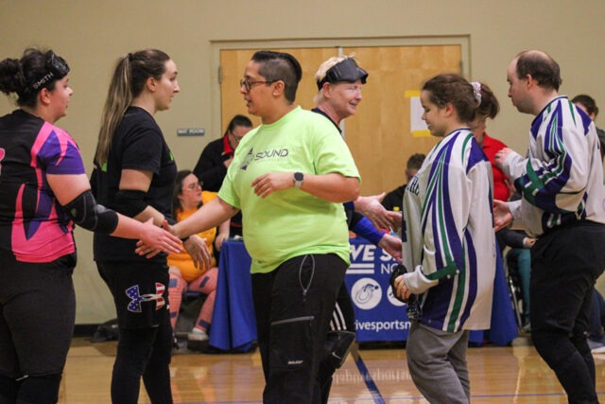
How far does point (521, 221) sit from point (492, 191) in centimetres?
109

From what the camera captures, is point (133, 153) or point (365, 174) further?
point (365, 174)

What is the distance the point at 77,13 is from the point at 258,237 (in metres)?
8.99

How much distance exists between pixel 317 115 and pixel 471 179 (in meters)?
0.64

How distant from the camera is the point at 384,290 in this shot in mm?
11641

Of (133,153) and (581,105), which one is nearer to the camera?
(133,153)

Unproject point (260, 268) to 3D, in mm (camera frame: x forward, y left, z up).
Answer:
(5644, 160, -251)

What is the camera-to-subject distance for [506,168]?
6.81 metres

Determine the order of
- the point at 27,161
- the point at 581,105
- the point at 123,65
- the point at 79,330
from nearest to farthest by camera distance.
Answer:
the point at 27,161 < the point at 123,65 < the point at 581,105 < the point at 79,330

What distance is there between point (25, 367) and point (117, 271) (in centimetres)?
95

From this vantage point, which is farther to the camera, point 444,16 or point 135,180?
point 444,16

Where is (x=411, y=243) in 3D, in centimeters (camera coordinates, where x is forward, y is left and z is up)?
(587, -43, -16)

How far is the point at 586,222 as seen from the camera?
6.55 metres

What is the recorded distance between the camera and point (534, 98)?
674cm

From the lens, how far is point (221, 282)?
11.7m

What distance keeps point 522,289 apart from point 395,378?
10.5 feet

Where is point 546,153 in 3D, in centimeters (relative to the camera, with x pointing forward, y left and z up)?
(648, -106, 21)

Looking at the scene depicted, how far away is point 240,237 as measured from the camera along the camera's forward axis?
1191 centimetres

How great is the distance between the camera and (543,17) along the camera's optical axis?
1408 centimetres

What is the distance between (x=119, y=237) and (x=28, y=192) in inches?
32.9

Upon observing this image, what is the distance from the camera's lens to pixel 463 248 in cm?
559

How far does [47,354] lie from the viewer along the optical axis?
520 centimetres

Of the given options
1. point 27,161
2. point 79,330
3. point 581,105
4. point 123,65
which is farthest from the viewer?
point 79,330
